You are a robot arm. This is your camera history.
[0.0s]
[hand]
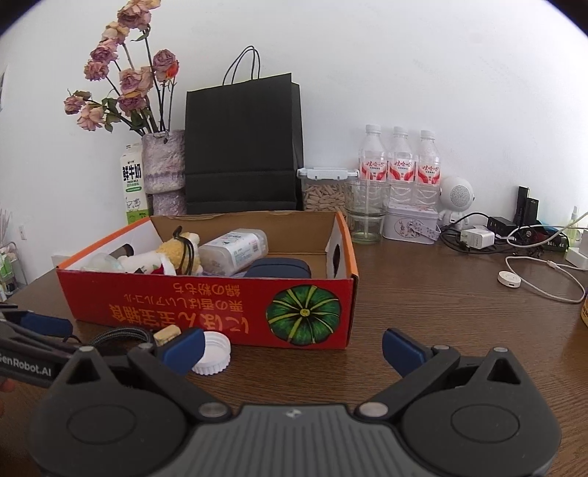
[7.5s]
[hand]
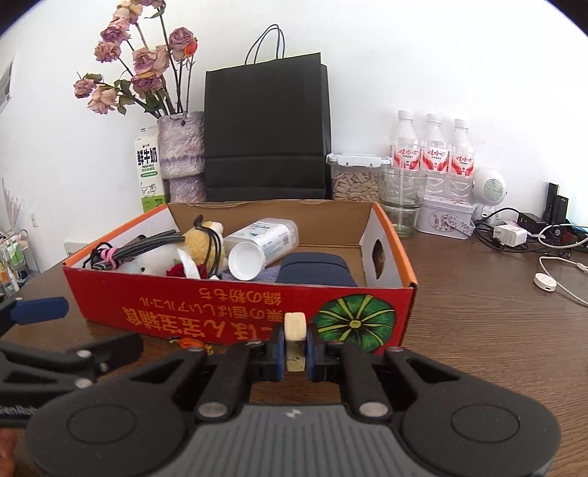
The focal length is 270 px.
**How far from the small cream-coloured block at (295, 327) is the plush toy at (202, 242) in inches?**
8.1 inches

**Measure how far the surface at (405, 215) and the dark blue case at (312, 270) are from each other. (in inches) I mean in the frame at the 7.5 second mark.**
10.2 inches

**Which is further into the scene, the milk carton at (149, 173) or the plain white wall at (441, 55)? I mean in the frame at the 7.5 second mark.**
The milk carton is deeper.

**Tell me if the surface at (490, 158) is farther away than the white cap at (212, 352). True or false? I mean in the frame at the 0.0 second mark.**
True

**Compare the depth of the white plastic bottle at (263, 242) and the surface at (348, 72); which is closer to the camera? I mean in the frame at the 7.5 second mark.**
The white plastic bottle at (263, 242) is nearer the lens.

